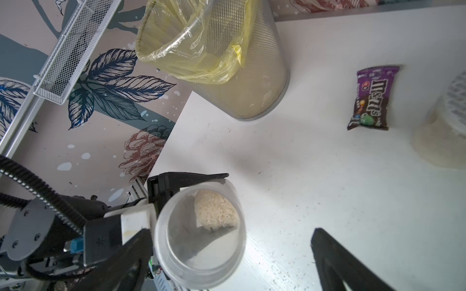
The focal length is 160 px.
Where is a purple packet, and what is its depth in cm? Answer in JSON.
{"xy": [376, 78], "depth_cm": 30.7}
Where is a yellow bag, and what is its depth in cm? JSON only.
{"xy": [193, 39], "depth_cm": 21.7}
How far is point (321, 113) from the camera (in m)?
0.36
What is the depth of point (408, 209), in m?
0.25
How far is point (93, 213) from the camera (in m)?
0.19
